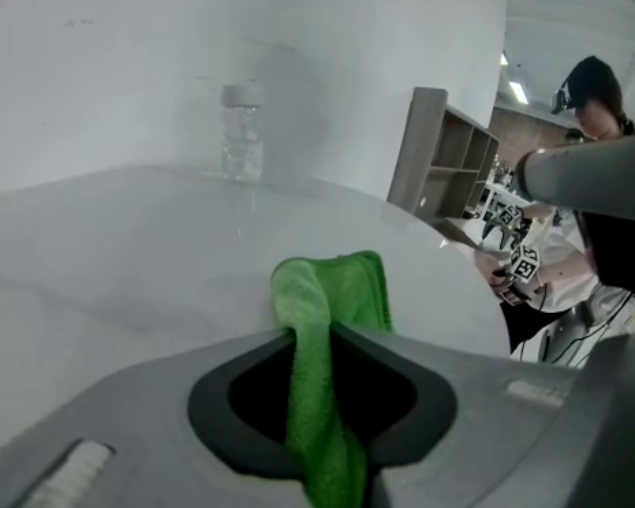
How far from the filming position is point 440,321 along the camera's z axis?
0.482ft

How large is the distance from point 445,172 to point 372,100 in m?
0.733

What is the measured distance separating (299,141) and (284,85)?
147mm

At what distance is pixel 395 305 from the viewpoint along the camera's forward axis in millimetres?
158

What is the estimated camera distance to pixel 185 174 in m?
0.319

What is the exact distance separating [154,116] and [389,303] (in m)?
0.509

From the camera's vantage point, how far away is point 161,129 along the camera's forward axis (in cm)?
31.4

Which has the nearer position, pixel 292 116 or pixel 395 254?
pixel 395 254

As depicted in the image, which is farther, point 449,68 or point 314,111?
point 449,68

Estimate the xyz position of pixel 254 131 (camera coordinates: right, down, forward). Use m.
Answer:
(-0.096, -0.182, 0.270)

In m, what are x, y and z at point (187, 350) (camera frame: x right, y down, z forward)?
(-0.076, 0.059, 0.107)

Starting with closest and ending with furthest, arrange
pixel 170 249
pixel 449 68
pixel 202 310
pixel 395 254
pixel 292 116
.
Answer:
pixel 202 310
pixel 170 249
pixel 395 254
pixel 292 116
pixel 449 68

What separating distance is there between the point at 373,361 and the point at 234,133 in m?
0.320

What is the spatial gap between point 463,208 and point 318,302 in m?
1.329

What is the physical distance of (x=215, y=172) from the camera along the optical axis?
1.109 feet

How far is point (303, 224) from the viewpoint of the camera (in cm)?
23.6

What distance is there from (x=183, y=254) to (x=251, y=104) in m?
0.229

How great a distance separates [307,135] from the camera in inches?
19.37

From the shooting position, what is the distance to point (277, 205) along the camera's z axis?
266mm

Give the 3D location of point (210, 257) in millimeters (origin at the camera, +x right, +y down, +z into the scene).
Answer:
(-94, 5, 171)

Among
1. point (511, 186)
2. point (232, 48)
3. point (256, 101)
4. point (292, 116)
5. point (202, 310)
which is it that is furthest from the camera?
point (511, 186)

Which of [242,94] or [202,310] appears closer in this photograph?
[202,310]

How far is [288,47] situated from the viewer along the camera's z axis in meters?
0.329
